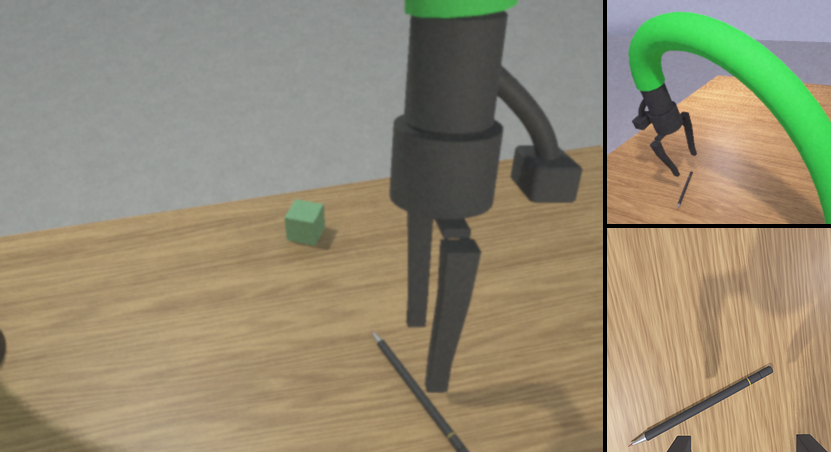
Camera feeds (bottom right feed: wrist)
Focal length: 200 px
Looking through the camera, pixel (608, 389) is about 16.5 cm away.
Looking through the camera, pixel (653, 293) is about 16.6 cm away.
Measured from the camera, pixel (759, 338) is 18.8 cm away.
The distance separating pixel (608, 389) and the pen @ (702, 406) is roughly 7.8 cm.
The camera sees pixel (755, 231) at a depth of 17.9 cm.
